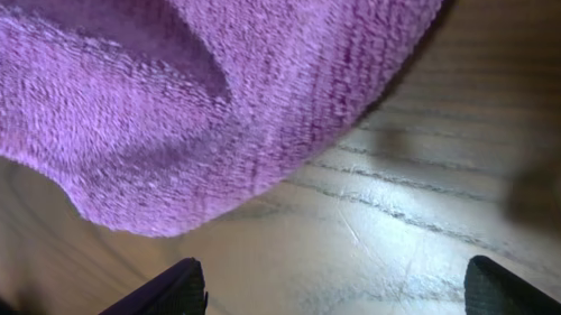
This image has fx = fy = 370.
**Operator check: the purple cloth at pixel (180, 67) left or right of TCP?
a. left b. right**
a.

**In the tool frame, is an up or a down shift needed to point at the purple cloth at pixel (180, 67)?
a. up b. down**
a.

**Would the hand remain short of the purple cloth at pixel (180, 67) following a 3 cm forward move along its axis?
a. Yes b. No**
a.

